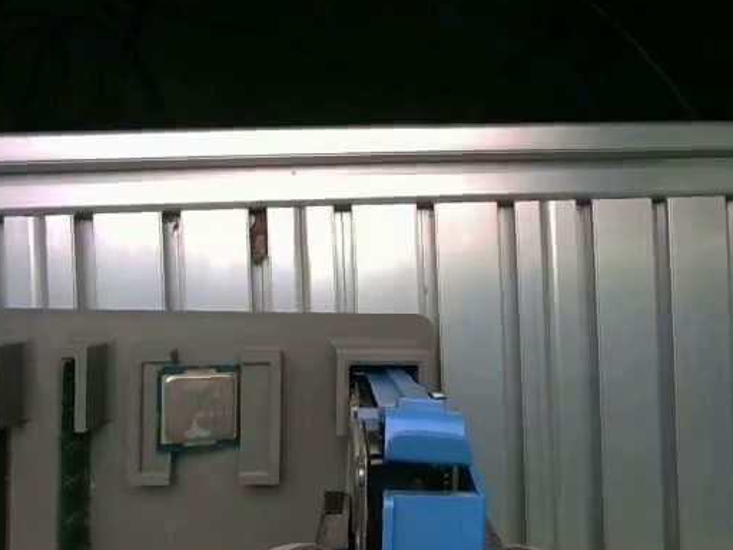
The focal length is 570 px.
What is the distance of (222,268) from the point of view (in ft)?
0.876

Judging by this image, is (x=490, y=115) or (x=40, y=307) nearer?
(x=40, y=307)

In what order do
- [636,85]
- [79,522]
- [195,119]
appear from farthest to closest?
[636,85] > [195,119] > [79,522]

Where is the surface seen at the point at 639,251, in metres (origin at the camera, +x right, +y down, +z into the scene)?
(0.139, -0.012, 0.286)

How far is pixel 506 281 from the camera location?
0.921 feet

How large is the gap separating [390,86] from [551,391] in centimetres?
96.3

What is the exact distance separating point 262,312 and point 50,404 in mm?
101

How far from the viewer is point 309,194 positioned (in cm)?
27.1

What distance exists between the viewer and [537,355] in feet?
0.916

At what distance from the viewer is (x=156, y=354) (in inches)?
9.79

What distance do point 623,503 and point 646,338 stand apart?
0.084 m

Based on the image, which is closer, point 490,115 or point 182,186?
point 182,186

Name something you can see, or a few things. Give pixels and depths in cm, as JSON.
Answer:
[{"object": "memory stick", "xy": [72, 507], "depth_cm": 23.4}, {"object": "ribbed metal table", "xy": [629, 378], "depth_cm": 28.2}, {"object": "grey holder", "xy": [301, 491], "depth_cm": 25.4}, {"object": "processor chip", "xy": [201, 406], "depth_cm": 24.7}, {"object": "disk", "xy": [424, 507], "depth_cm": 10.6}]

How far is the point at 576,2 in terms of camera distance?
3.876 feet

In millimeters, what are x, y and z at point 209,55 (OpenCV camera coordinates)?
(-304, -426, 1113)

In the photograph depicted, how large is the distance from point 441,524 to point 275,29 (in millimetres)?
1164

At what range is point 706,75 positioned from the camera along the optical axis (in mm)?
1193

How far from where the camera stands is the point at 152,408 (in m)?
0.245
